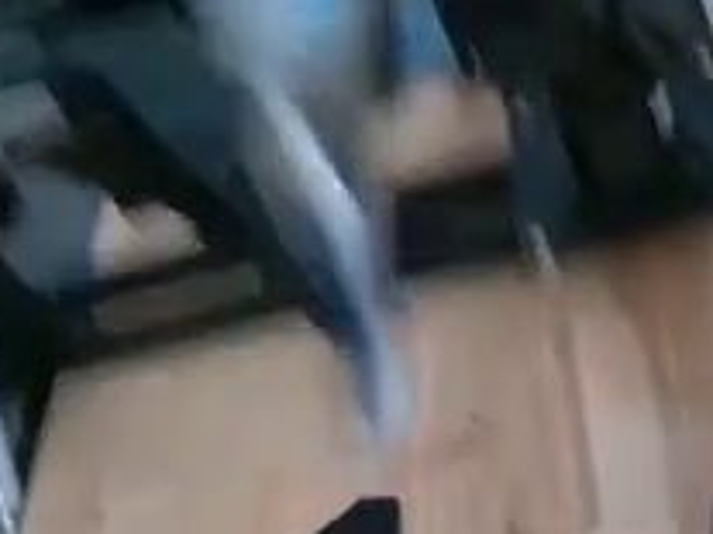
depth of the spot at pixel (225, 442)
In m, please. About 0.594 m.
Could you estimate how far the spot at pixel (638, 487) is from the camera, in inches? About 18.6 in.
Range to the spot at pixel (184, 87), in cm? About 23.5 cm.
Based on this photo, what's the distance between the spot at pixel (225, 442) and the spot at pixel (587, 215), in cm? About 22.5 cm.
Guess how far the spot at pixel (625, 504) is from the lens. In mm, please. About 469 mm.
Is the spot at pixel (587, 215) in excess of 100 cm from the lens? No.
